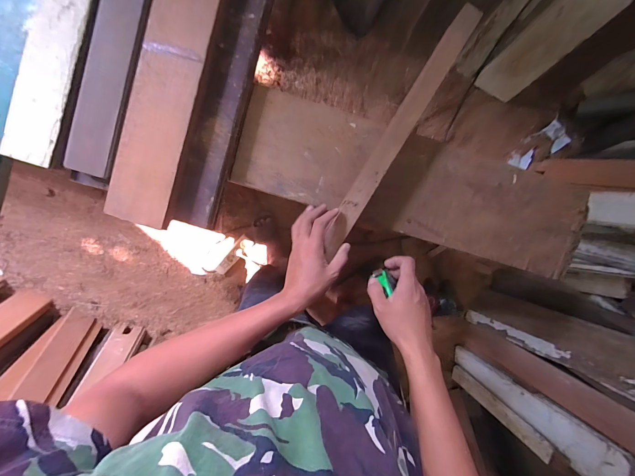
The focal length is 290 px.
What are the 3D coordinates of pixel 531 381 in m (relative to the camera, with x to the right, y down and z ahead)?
(0.818, 0.549, 1.116)

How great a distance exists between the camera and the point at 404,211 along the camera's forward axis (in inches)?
24.47

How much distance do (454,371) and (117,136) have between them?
1.604 meters

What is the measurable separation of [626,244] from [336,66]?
1.183 metres

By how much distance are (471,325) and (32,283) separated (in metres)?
1.956

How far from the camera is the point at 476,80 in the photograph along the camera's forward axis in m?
1.112

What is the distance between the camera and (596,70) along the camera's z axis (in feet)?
3.772

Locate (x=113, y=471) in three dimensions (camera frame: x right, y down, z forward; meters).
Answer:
(-0.135, 0.154, 0.192)

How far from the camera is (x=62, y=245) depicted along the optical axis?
1270 millimetres

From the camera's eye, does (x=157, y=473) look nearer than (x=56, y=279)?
Yes

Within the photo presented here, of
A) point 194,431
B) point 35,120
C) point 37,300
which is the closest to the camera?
point 194,431

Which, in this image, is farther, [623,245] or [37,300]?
[37,300]

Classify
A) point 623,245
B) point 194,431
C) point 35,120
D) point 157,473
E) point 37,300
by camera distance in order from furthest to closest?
point 37,300, point 623,245, point 35,120, point 194,431, point 157,473

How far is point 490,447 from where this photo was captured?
125.9 cm

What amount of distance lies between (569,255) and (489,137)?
0.733 meters

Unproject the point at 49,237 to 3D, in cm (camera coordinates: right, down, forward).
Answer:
(-115.7, -0.1, 125.5)

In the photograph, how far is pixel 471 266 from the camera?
4.050 ft

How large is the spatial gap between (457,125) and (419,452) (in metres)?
1.162

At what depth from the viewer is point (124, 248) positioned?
4.204 feet

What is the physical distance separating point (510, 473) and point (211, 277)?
4.893ft

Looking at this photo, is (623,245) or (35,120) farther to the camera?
(623,245)

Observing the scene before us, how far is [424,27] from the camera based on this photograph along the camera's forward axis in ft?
3.295

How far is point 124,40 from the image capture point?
50.1 centimetres
